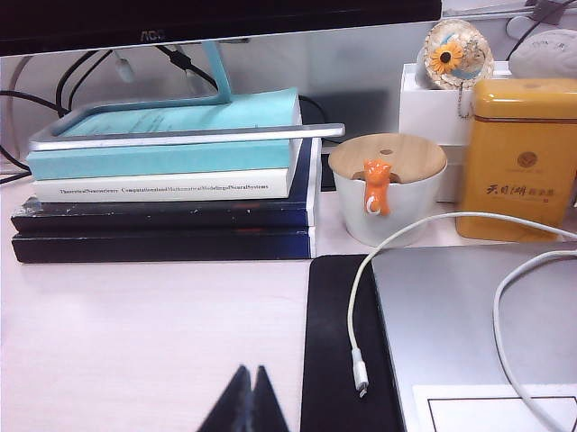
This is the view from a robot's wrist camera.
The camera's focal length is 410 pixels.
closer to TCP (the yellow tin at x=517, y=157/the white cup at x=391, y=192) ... The white cup.
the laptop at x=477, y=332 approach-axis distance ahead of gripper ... 12.3 cm.
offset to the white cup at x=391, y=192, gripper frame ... Right 8.5 cm, down 7.9 cm and forward 23.7 cm.
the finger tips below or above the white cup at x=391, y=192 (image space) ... Below.
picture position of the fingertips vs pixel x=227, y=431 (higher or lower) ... Higher.
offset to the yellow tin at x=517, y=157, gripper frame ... Right 18.7 cm, down 5.4 cm and forward 25.3 cm.
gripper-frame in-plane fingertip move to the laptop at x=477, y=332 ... Right 12.2 cm and down 11.7 cm.
